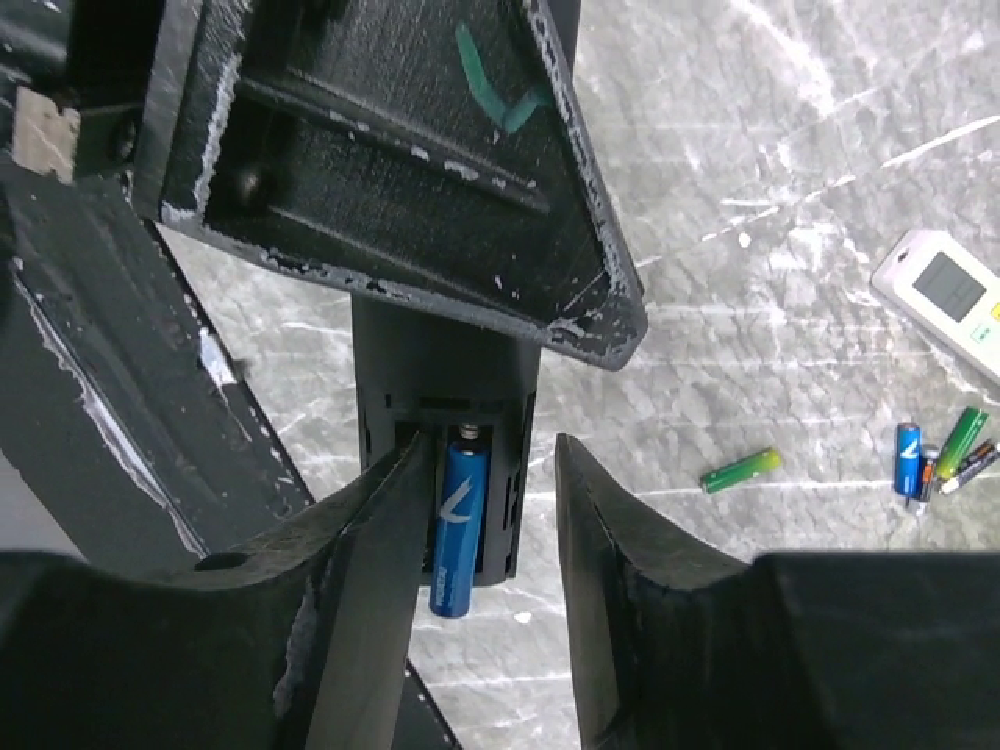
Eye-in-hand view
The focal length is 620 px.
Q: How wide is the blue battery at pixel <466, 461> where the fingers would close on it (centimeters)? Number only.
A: 1
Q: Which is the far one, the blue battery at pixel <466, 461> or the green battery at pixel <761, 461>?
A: green battery
